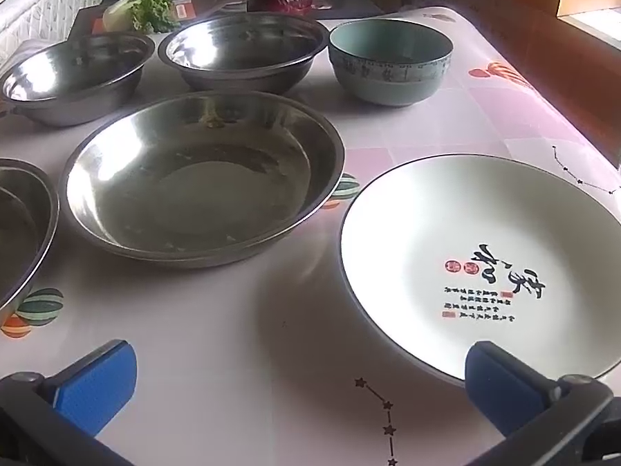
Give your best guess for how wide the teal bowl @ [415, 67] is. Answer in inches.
The teal bowl @ [415, 67]: about 4.0 in.
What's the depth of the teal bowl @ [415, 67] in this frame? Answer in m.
The camera is 0.400 m from the teal bowl @ [415, 67].
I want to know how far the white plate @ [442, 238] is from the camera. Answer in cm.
Depth: 31.5 cm.
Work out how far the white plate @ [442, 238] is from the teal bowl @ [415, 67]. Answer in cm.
Close to 16.1 cm.
